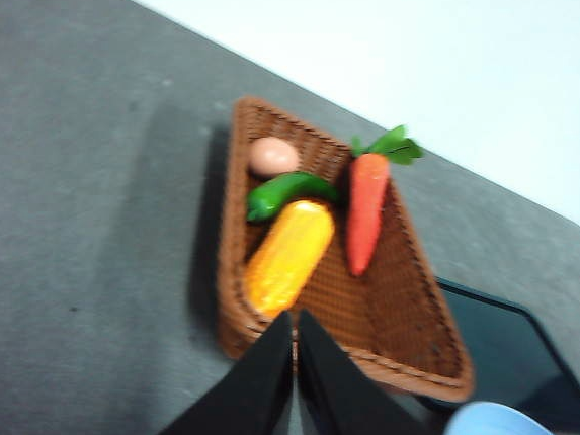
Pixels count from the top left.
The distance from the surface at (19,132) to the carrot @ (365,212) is 0.304m.
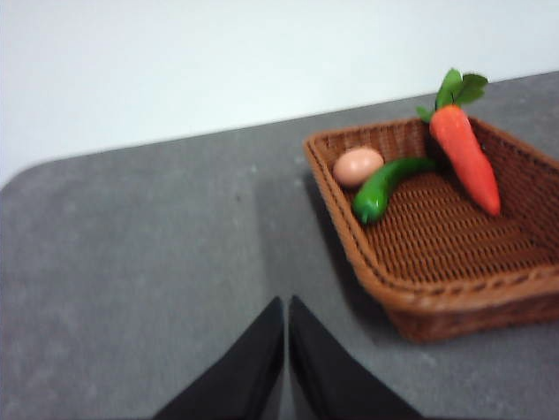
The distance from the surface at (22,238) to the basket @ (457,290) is 0.467m.
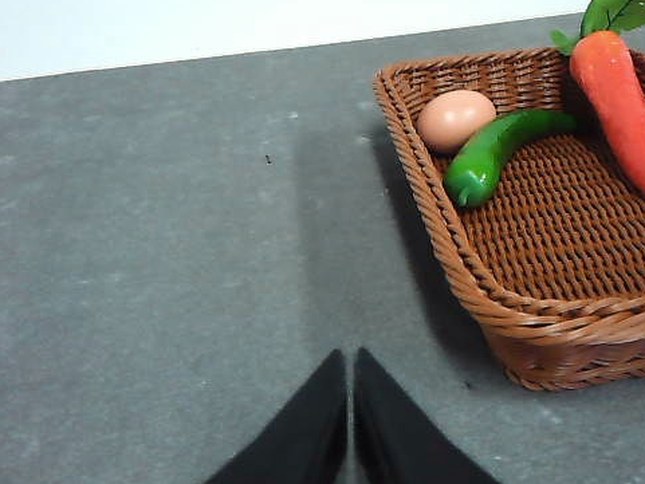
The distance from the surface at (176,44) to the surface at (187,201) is 0.340m.
